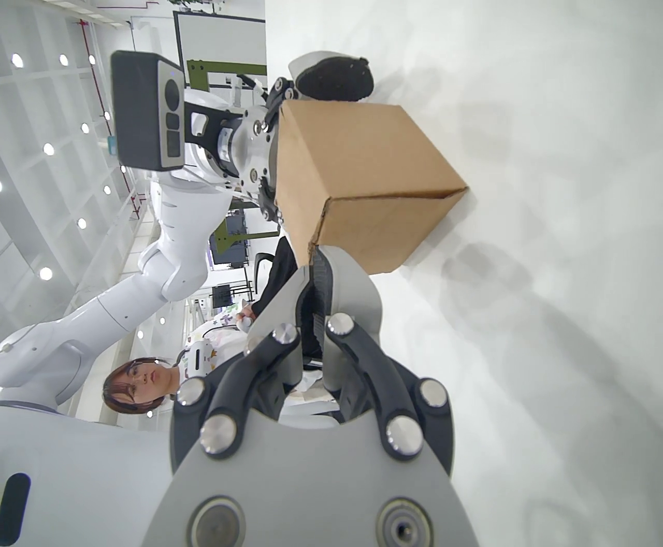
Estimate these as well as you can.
Judge whether point (x=426, y=99) lies more than 0.079 m away from the camera. yep
What distance separates point (x=510, y=299) from the camera? about 0.116 m
I want to know how far point (x=575, y=313) is from the camera. about 0.090 m
For the log: distance between point (x=104, y=63) and point (x=564, y=94)? about 6.544 m
In this picture, how far from the camera is point (x=577, y=248)? about 0.087 m
What is the direct line distance between point (x=510, y=299) and point (x=426, y=99)? about 0.122 m
Point (x=104, y=63) — depth? about 3.889 m
